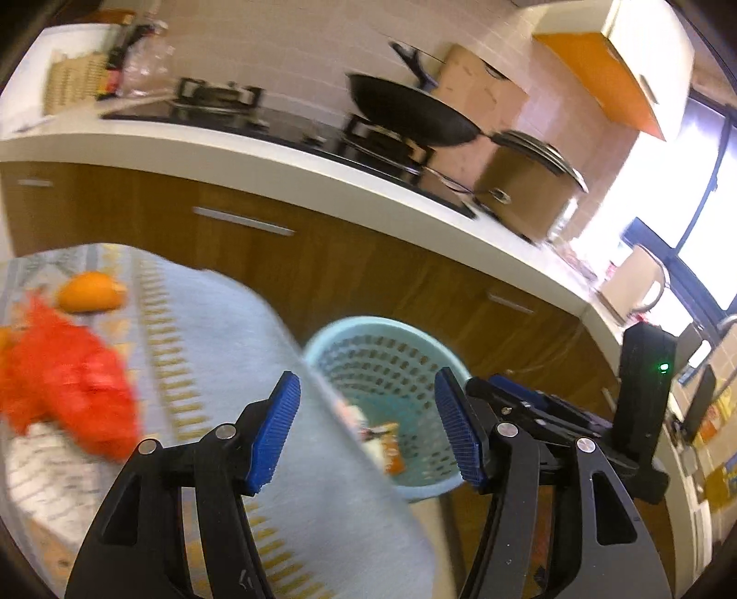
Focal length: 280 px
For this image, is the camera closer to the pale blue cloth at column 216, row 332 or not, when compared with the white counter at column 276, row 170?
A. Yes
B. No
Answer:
A.
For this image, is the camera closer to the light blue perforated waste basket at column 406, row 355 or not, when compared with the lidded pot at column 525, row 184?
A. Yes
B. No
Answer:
A.
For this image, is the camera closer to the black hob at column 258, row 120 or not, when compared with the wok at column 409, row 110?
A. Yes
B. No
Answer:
A.
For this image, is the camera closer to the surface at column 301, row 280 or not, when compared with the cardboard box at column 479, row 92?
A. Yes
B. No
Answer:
A.
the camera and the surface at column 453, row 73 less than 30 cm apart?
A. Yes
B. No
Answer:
B.
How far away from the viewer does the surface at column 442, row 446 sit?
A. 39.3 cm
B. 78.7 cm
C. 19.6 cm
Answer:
A.
